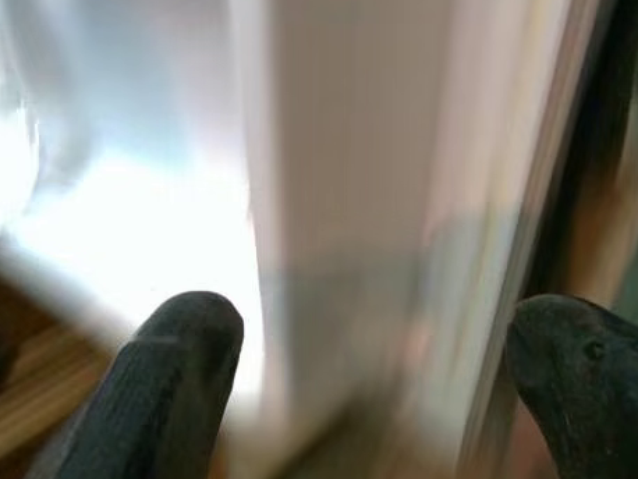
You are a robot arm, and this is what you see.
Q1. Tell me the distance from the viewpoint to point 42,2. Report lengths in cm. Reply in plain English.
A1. 24.8 centimetres.

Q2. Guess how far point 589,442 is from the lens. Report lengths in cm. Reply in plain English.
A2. Somewhere near 7.3 centimetres.

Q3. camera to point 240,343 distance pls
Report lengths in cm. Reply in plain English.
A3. I'd estimate 10.1 centimetres.

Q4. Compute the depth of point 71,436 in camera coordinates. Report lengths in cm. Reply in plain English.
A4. Roughly 6.0 centimetres.

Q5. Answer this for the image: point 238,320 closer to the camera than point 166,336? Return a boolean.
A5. false

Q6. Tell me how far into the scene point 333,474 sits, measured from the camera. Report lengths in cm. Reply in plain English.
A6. 80.5 centimetres, roughly.

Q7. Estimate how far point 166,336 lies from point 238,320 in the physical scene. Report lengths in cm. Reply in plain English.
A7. I get 2.6 centimetres.

